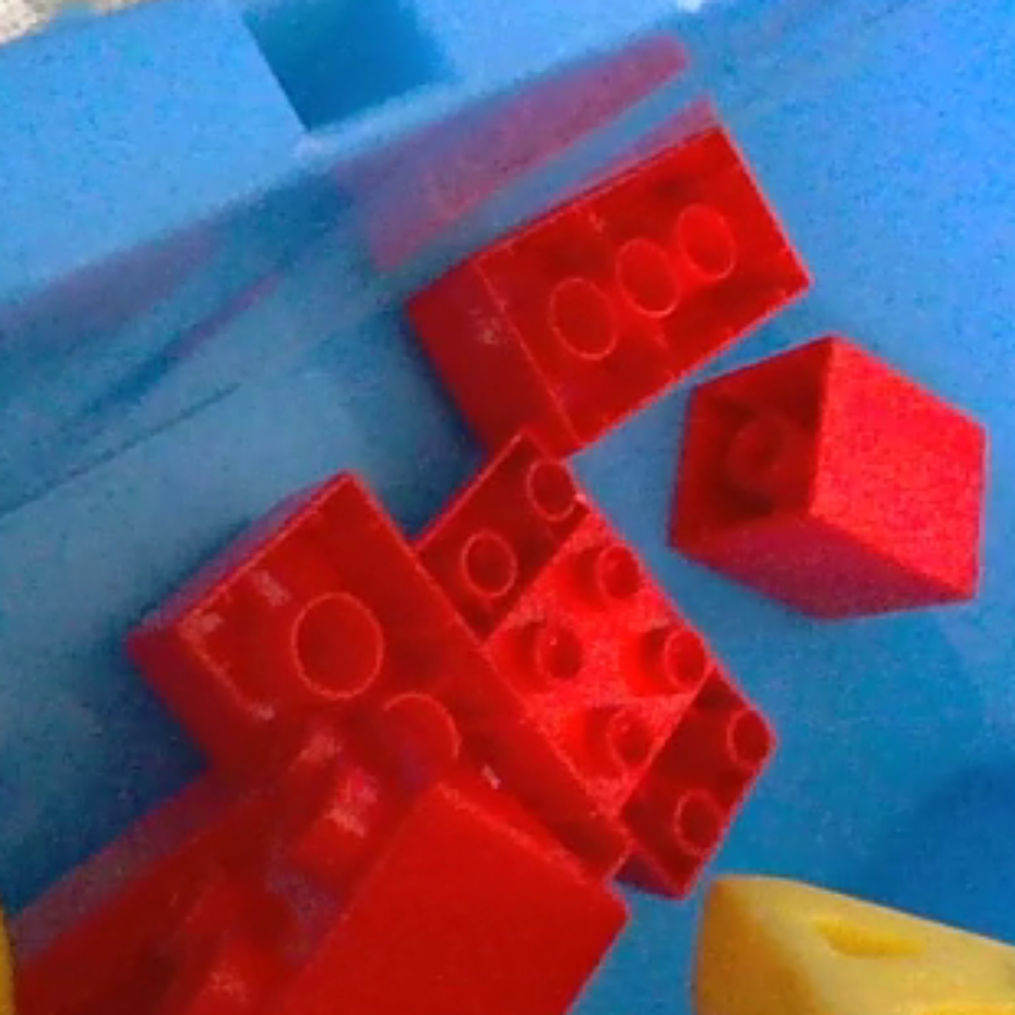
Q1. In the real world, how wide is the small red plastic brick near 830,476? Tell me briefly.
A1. It measures about 4.8 centimetres.

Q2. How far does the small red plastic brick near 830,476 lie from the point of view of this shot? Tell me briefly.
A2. It's about 19.5 centimetres away.

